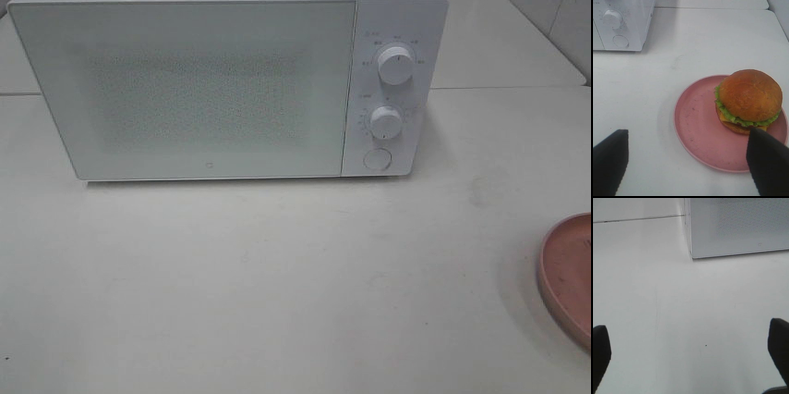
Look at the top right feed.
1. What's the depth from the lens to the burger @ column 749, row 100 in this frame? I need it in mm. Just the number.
324
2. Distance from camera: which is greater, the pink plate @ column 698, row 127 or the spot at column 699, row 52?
spot at column 699, row 52
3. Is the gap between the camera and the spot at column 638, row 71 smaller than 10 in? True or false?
false
